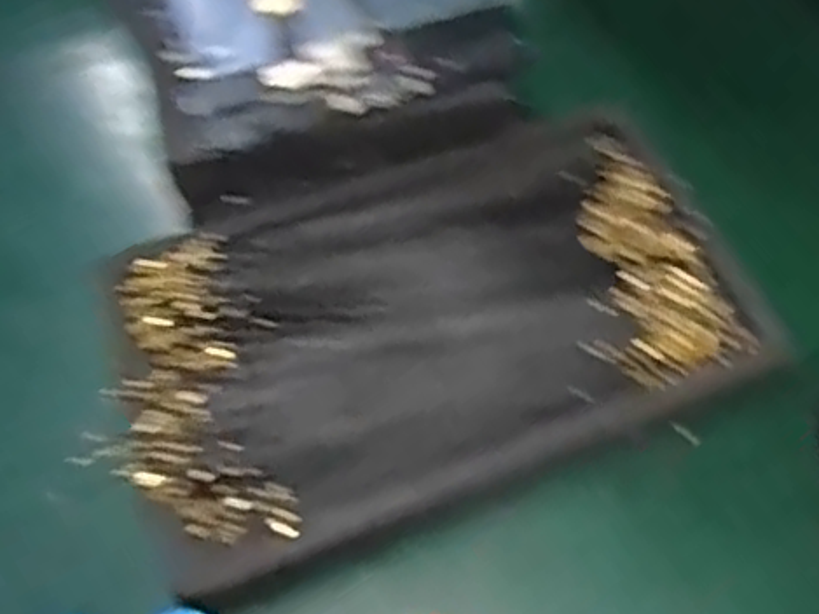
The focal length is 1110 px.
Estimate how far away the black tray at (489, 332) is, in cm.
45.1
